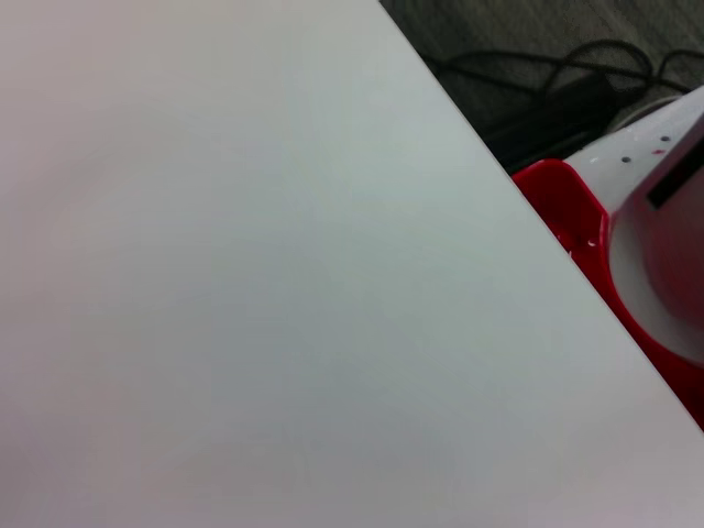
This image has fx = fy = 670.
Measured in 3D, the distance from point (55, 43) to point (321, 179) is 13 centimeters.
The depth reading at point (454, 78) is 137 centimeters.
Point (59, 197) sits 25 centimeters from the camera.
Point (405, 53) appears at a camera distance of 27 centimeters.
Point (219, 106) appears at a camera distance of 26 centimeters.
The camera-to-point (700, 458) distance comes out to 22 centimeters.
